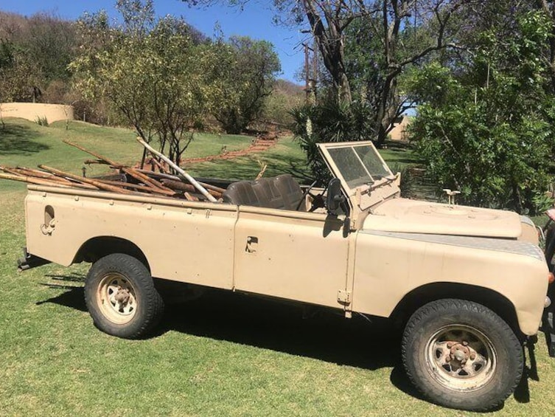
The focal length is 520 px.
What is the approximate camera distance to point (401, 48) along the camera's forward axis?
29.4 meters

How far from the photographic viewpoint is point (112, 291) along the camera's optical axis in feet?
15.5

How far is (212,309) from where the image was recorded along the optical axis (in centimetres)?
551

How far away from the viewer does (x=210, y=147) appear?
26294 millimetres

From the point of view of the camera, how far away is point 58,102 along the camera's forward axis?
114 ft

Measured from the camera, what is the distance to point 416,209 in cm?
428

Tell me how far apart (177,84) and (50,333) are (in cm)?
847

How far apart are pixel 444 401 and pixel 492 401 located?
32cm

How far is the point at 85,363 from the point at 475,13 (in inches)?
507

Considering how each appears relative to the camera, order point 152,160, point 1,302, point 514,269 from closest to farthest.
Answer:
point 514,269 < point 1,302 < point 152,160

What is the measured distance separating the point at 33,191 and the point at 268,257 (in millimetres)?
2447

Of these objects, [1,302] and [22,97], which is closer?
[1,302]

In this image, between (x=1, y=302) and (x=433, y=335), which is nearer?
(x=433, y=335)

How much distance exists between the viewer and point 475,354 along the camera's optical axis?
11.7 feet

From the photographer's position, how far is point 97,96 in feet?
40.9

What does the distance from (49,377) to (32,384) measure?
0.13 metres

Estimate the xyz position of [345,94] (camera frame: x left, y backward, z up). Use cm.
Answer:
(-185, -1409, 311)

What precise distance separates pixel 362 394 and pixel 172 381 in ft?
4.66

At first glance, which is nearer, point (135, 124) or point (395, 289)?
point (395, 289)

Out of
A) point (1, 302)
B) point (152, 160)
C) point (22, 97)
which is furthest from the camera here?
point (22, 97)

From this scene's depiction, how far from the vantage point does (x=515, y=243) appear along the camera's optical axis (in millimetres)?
3580

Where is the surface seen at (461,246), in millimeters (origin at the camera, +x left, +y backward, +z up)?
(-1225, -3438, -256)

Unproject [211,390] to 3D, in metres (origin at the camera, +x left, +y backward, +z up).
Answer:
(0.48, -3.81, -1.33)
